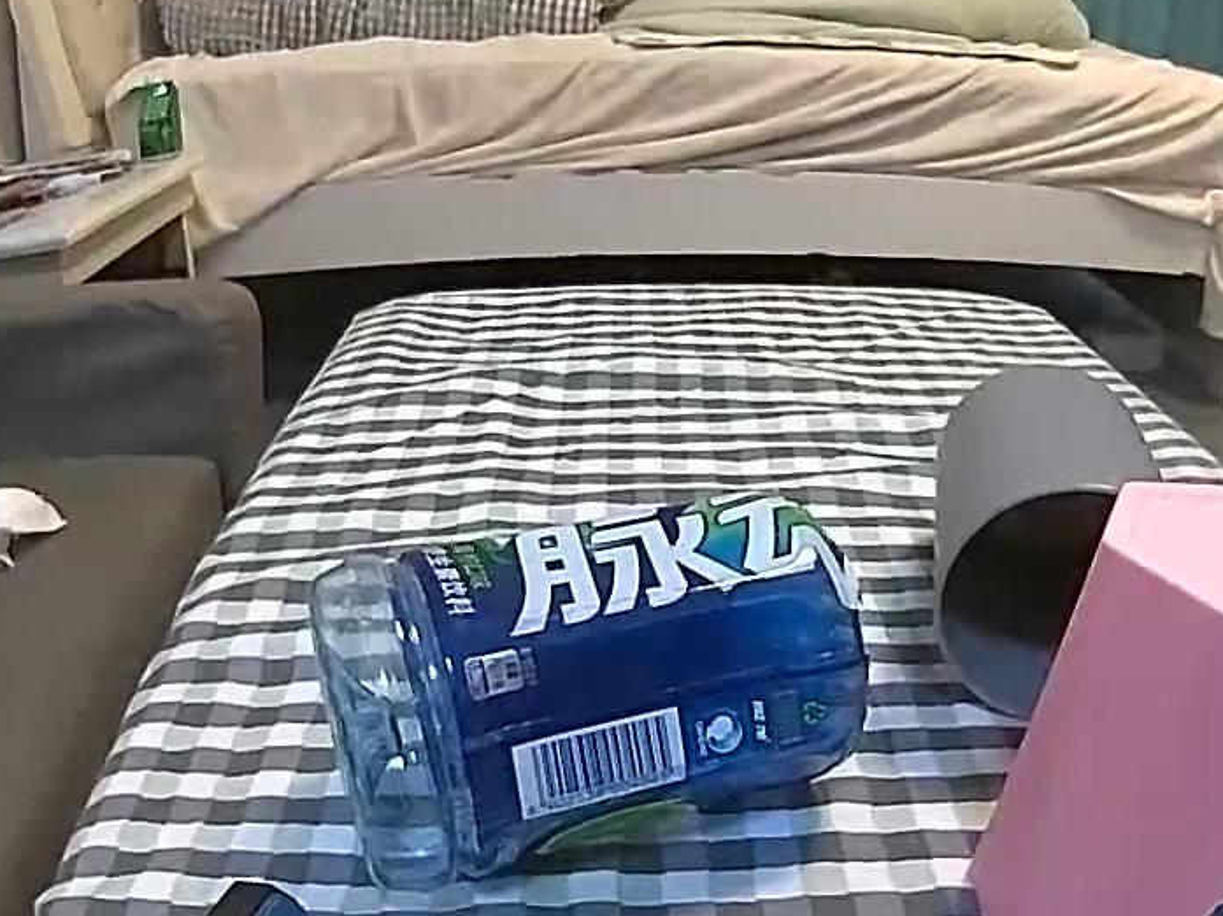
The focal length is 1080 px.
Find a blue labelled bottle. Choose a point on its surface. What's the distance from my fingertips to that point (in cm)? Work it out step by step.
Where the fingertips would meet: at (750, 872), depth ≈ 13.1 cm
Blue labelled bottle: at (544, 683), depth ≈ 19.9 cm
Forward = object depth − fingertip depth = 19.9 − 13.1 = 6.8 cm
Right of the fingertips ≈ -3.8 cm
Down from the fingertips ≈ -1.7 cm
Straight-line distance = √(forward² + right² + down²) = √(6.8² + (-3.8)² + (-1.7)²) = 8.0 cm
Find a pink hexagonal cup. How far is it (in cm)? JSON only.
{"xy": [1178, 737], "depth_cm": 16.9}
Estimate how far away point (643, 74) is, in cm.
150.2
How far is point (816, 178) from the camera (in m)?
1.587
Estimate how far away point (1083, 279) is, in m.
2.240
